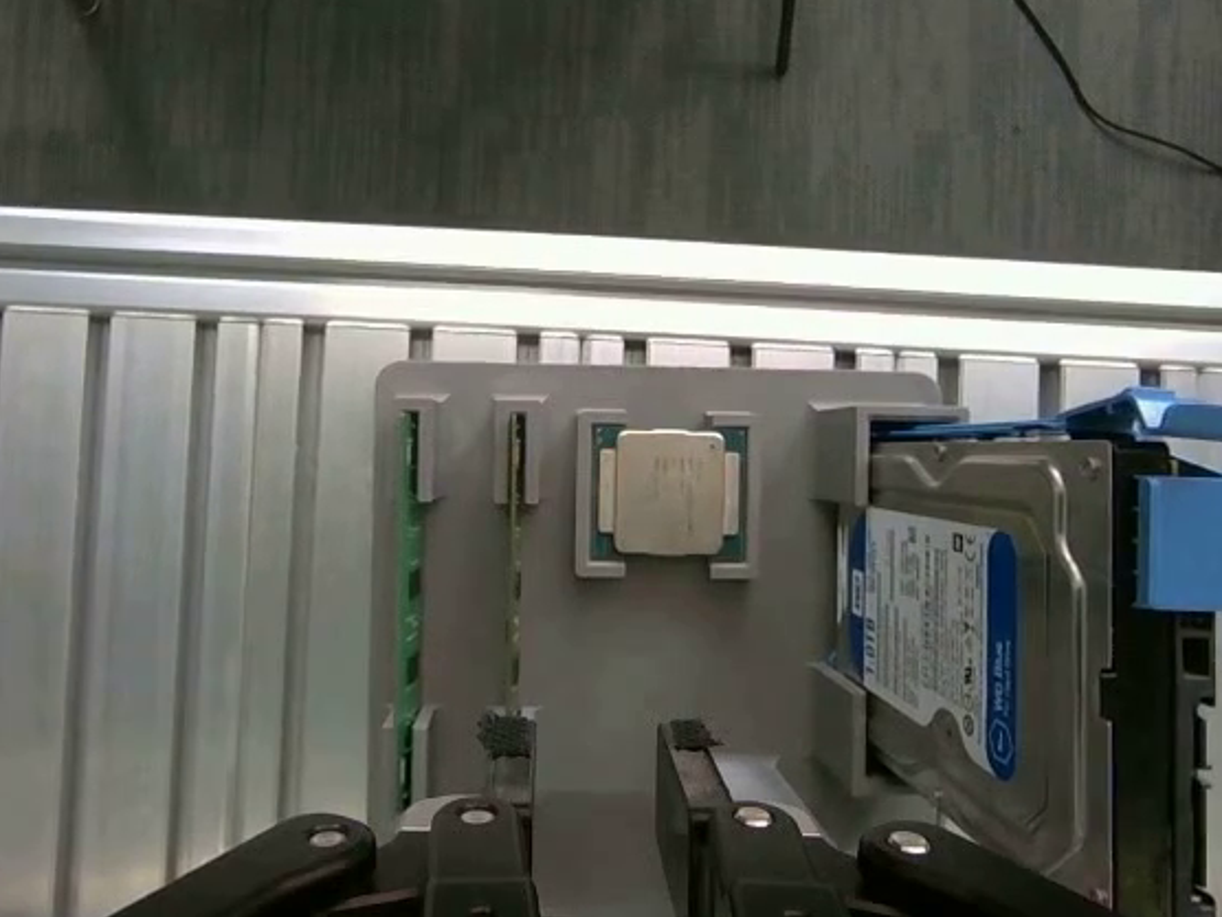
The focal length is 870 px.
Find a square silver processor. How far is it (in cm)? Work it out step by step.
Location: (671, 471)
Edge pixels: (670, 429), (670, 555)
Apparent size = 555 - 429 = 126 px
Real size ≈ 4.4 cm
Distance = focal length × real size / apparent size = 870 × 4.4 / 126 = 30.4 cm
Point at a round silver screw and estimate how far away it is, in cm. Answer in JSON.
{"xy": [904, 841], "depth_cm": 9.6}
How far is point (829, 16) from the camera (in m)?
1.196
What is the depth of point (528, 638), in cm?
31.1
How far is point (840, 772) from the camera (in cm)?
28.7
